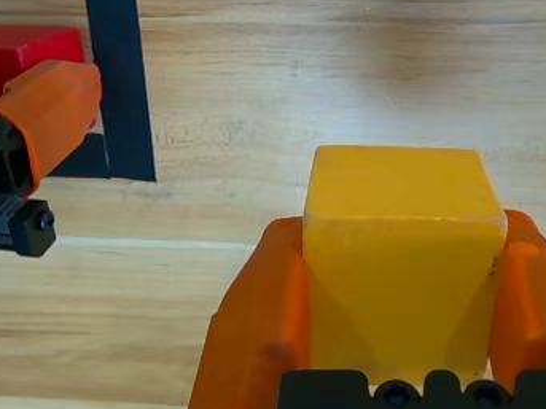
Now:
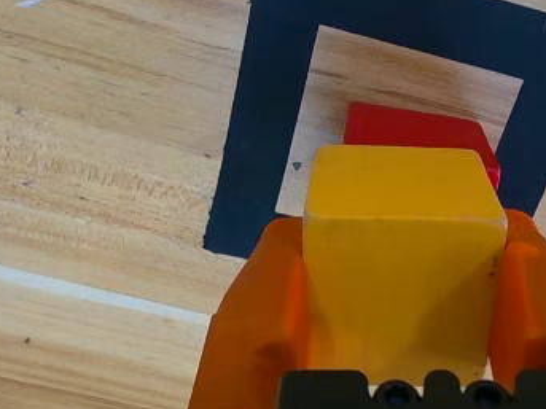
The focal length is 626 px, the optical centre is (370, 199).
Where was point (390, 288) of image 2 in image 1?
moved
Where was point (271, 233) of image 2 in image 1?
on the gripper
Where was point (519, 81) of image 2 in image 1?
out of view
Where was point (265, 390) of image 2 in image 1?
on the gripper
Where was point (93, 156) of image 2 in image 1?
out of view
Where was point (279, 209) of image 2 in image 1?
out of view
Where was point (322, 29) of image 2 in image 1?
out of view
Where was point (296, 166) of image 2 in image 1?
out of view
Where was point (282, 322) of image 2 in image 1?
on the gripper
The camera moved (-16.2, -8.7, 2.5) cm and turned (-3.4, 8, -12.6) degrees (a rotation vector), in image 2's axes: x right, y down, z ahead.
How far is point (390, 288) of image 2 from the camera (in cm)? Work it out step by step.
Match in image 1: it moved, so can't triangulate
Estimated depth ≈ 12.8 cm
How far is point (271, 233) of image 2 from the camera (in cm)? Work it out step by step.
Match in image 1: it moves with the camera, so can't triangulate
Estimated depth ≈ 13.4 cm
